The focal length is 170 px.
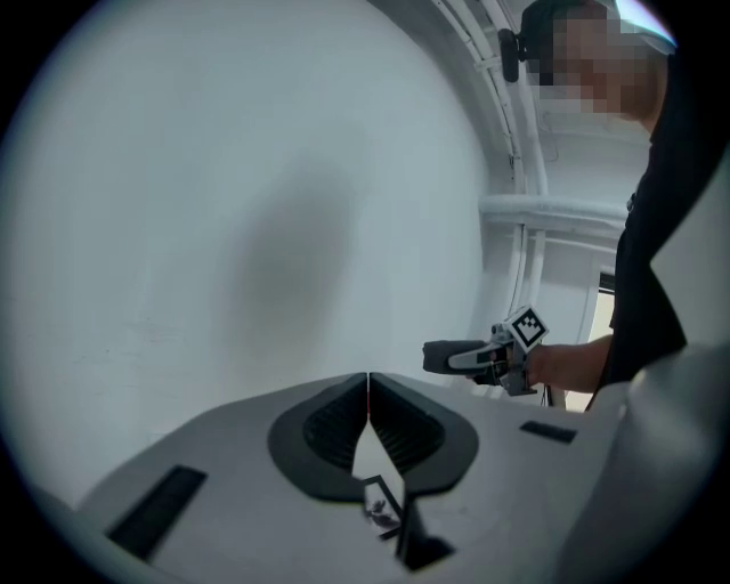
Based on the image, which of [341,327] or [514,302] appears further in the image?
[514,302]

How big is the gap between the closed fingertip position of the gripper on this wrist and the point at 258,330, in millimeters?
344

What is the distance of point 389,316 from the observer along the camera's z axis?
2.073 feet

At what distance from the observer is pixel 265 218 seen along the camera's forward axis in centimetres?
31.1

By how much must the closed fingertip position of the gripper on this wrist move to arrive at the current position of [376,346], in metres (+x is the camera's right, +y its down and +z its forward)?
(0.031, 0.155, 0.507)

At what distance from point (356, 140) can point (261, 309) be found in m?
0.515

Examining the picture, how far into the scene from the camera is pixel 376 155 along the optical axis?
1.497 ft

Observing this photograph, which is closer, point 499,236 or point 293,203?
point 293,203

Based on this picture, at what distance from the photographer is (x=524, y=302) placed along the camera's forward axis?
1.129 metres

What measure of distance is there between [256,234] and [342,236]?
214mm

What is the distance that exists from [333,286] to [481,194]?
1524 millimetres

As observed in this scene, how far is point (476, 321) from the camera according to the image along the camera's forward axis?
1538 millimetres

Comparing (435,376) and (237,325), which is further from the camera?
(435,376)

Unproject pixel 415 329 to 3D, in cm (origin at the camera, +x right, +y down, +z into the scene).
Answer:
(23.2, 18.5, 78.3)

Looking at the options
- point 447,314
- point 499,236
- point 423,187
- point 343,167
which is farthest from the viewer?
point 499,236

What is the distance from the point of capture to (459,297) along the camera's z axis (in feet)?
3.659

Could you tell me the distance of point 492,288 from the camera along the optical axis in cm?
146.5

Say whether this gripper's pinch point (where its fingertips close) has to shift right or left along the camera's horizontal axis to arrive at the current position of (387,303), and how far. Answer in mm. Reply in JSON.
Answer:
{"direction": "right", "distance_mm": 66}

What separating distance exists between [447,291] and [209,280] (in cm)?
104.3

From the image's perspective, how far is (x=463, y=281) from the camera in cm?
112.7

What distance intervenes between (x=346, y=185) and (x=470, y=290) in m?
1.278

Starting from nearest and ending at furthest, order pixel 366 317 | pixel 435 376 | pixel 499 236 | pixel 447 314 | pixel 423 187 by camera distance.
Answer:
pixel 366 317 < pixel 423 187 < pixel 447 314 < pixel 435 376 < pixel 499 236

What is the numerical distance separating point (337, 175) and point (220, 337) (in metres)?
0.469

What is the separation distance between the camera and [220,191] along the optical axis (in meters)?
0.239

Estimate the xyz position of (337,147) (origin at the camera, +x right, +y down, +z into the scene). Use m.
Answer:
(-0.077, -0.375, 0.372)

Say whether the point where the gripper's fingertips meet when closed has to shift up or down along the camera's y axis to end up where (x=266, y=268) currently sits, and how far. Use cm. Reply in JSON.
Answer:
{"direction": "up", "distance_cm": 9.9}

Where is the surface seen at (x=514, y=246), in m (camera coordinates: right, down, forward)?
(1.249, -0.364, 1.160)
